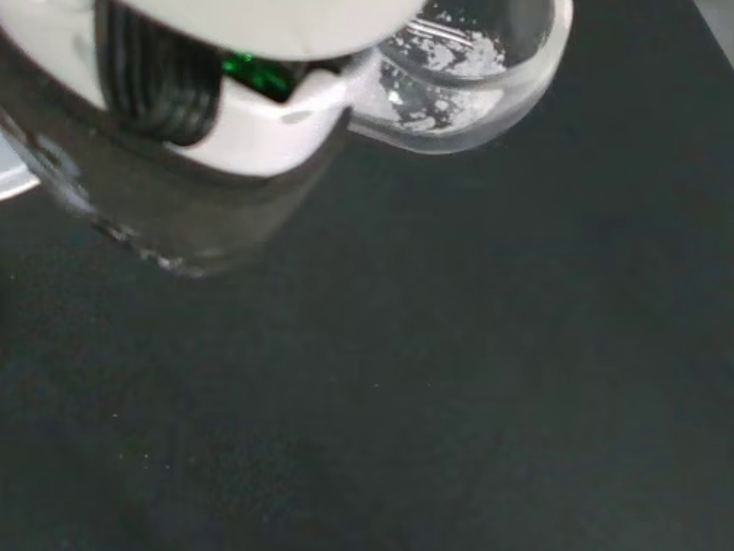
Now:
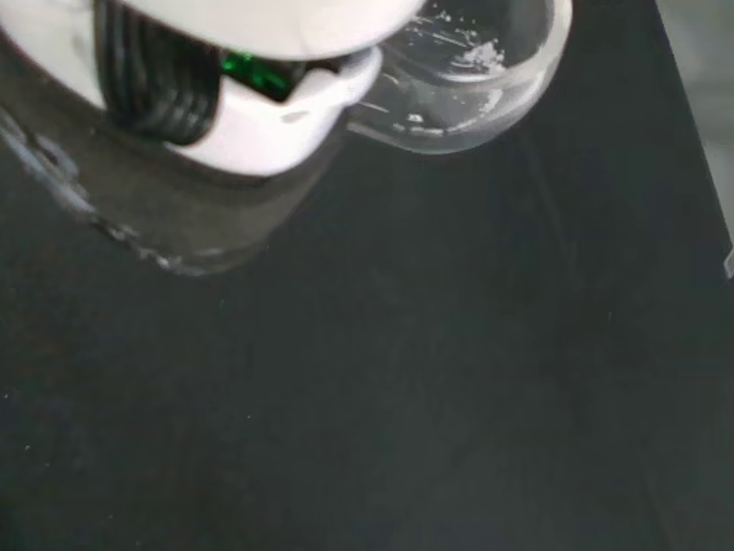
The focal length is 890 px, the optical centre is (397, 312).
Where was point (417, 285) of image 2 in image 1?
[451, 218]
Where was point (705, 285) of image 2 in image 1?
[731, 143]
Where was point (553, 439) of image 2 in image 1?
[616, 330]
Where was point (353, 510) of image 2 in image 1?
[444, 442]
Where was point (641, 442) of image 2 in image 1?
[702, 311]
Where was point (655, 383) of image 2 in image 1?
[703, 251]
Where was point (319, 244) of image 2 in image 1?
[350, 204]
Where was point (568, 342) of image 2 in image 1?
[608, 234]
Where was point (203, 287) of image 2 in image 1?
[255, 271]
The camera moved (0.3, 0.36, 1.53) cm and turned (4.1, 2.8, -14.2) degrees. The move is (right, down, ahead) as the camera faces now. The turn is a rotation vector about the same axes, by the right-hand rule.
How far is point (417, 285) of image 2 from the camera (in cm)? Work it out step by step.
Same point in image 1: (451, 218)
Lens distortion: small
Corrected for the turn = (451, 218) rotated by (-4.1, -2.8, 14.2) degrees = (421, 292)
Parallax in y = 292 − 285 = 7 px, too small to triangulate
Depth by eye ≈ 48.3 cm
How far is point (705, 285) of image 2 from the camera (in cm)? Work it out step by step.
Same point in image 1: (731, 143)
Lens distortion: small
Corrected for the turn = (731, 143) rotated by (-4.1, -2.8, 14.2) degrees = (703, 289)
Parallax in y = 289 − 285 = 4 px, too small to triangulate
Depth by eye ≈ 80.6 cm
